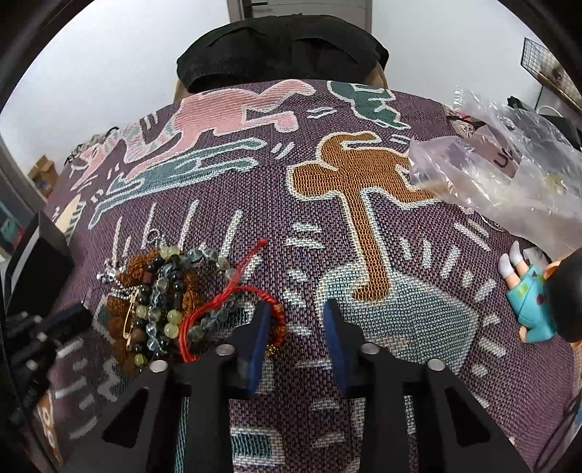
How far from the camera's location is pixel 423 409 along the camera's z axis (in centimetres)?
5.2

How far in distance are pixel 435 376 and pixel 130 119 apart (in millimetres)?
1965

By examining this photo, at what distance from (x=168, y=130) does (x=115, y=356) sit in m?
0.32

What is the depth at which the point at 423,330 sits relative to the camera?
0.11 m

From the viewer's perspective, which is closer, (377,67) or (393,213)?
(393,213)

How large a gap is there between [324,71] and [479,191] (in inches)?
15.96

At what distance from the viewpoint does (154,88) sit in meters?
1.02

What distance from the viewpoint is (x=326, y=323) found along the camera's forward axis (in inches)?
4.32

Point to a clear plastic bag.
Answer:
(502, 182)

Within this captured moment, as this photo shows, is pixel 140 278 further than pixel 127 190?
No

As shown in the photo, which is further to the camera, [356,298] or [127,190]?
[127,190]

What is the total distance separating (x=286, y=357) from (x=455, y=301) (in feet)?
0.39

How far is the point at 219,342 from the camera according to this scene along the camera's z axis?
0.395 ft

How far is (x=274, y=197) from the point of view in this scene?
178 millimetres

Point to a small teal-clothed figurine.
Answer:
(535, 295)

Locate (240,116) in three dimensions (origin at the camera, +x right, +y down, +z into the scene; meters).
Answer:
(-0.075, -0.186, 0.265)

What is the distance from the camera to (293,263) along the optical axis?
14.6 cm

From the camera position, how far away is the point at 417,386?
0.06 metres

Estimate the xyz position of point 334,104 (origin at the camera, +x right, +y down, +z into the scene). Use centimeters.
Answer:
(5.5, -20.0, 25.8)

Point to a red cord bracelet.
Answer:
(233,302)
